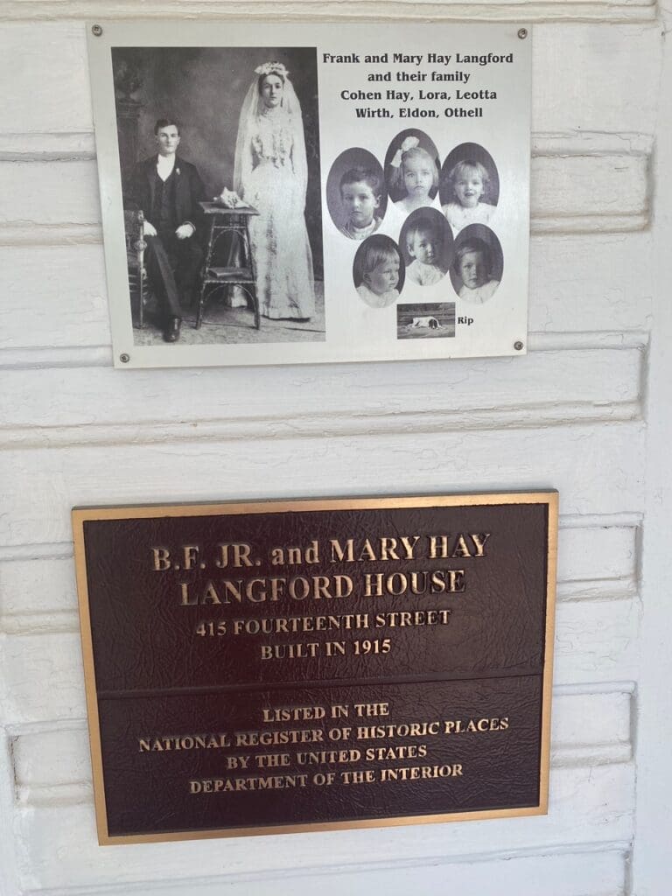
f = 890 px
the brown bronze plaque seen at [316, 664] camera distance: 830 millimetres
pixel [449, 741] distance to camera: 850 millimetres
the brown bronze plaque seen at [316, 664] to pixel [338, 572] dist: 90 millimetres
